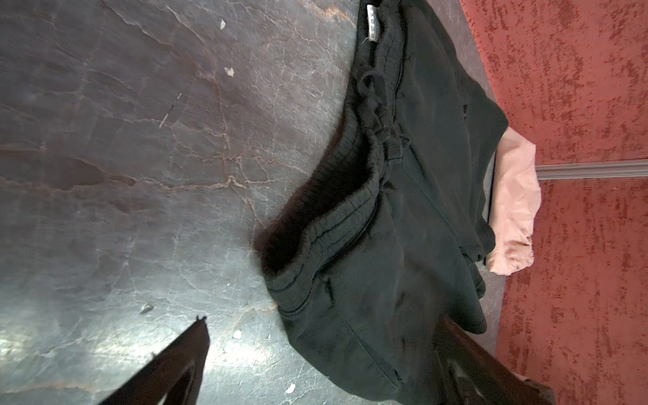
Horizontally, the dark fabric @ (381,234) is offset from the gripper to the right.
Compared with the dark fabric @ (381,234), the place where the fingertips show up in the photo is lower.
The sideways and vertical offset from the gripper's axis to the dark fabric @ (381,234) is 6.1 cm right and 3.8 cm down.
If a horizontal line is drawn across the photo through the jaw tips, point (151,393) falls below it.
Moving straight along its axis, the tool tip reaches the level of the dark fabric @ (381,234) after 12.3 cm.
